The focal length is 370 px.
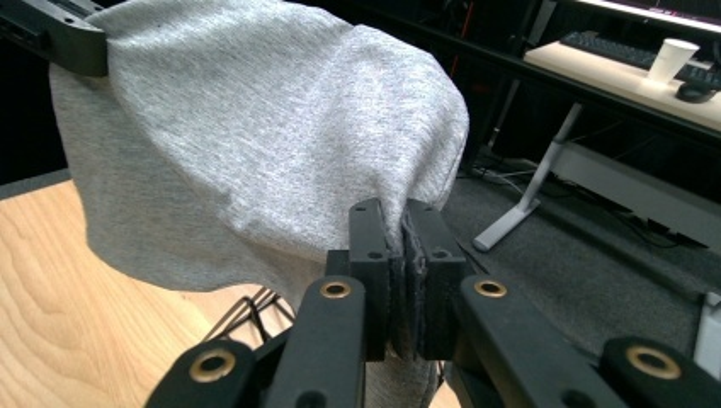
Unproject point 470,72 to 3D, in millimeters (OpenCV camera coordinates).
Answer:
(546, -650, 1822)

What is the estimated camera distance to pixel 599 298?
1328mm

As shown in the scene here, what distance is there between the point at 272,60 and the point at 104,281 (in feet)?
1.190

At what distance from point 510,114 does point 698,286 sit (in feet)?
3.409

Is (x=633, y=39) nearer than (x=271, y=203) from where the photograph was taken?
No

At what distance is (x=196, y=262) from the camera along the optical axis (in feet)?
0.590

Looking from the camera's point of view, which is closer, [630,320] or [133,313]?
[133,313]

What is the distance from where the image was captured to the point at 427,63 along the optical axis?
16.6 centimetres

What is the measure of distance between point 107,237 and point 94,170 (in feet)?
0.110

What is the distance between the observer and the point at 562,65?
0.948 metres

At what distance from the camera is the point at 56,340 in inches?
13.64

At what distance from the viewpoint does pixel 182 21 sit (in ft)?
0.535

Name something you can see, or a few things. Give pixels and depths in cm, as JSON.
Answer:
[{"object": "fabric", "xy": [255, 153], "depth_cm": 16.6}, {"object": "white cup", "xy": [672, 56], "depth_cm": 91.7}]

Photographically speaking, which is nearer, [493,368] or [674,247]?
[493,368]

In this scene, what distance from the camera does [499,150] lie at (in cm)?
197.5

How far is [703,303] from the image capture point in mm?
1372

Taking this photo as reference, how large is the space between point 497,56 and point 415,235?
3.231 ft

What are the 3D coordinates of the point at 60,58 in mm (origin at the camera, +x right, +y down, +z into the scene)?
(-125, -61, 154)
